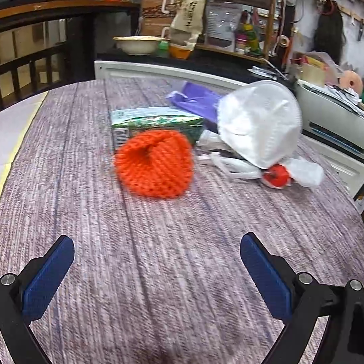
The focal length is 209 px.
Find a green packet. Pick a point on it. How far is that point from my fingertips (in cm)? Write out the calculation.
Where the fingertips would meet: at (157, 231), depth ≈ 13.1 cm
Green packet: at (156, 122), depth ≈ 25.3 cm
Ahead = object depth - fingertip depth = 25.3 - 13.1 = 12.2 cm
Right of the fingertips ≈ -0.1 cm
Down from the fingertips ≈ -10.2 cm
Total distance = sqrt(ahead^2 + right^2 + down^2) = sqrt(12.2^2 + (-0.1)^2 + (-10.2)^2) = 15.9 cm
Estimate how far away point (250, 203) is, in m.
0.217
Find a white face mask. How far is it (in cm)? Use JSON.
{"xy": [260, 122], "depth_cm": 21.6}
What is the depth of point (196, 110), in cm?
26.9
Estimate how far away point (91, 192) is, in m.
0.220
